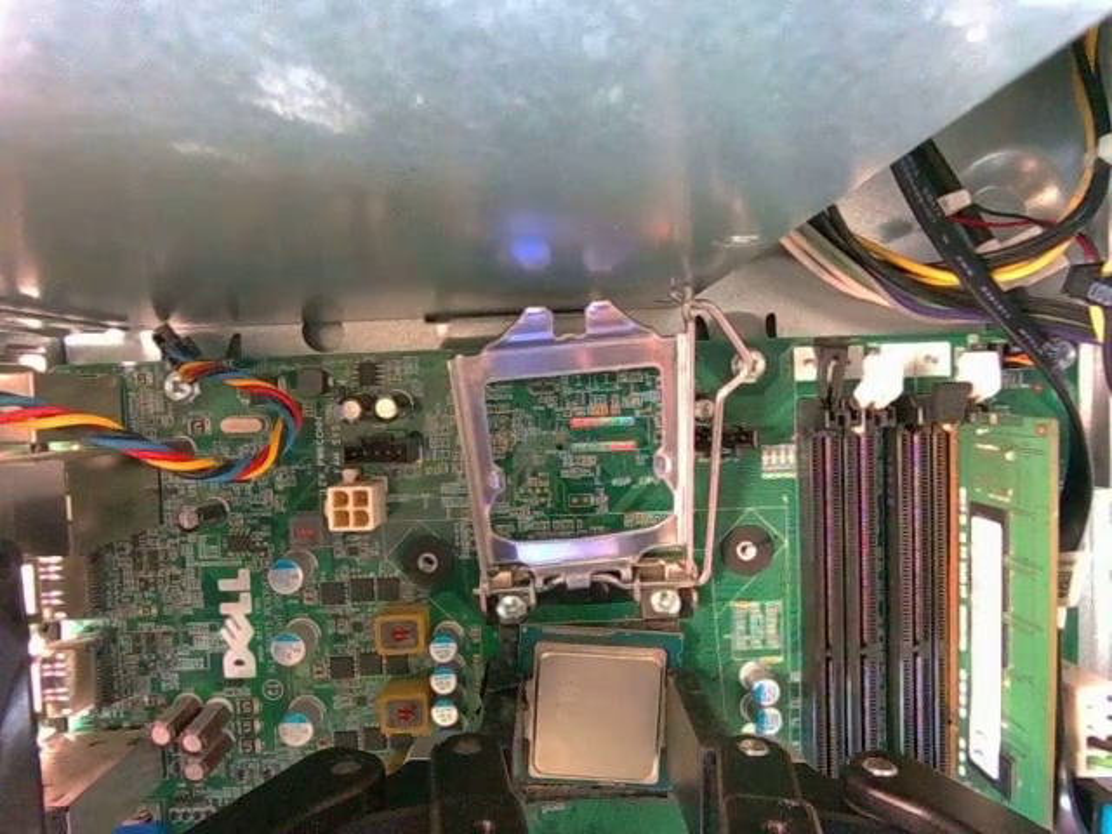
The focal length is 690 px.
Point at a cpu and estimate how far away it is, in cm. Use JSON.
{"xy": [595, 704], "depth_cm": 15.7}
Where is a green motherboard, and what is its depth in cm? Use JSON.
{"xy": [263, 575], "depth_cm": 16.4}
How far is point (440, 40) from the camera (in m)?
0.04
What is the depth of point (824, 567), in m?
0.16
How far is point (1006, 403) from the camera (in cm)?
16.2
